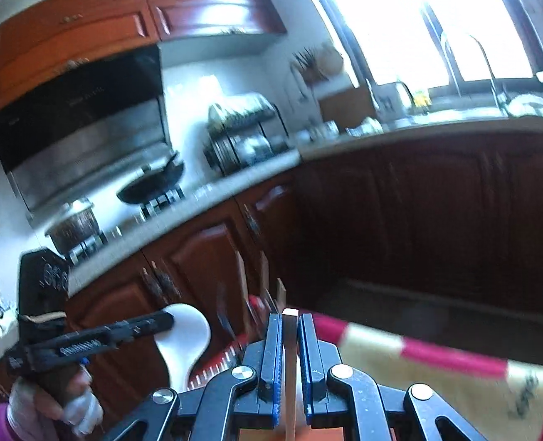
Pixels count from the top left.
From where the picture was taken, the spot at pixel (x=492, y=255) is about 66 cm away.
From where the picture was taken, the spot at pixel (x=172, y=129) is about 135 cm away.
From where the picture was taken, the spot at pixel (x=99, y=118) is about 96 cm away.
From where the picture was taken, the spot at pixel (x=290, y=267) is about 115 cm away.
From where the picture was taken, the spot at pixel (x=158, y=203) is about 106 cm away.
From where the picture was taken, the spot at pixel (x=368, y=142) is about 88 cm away.
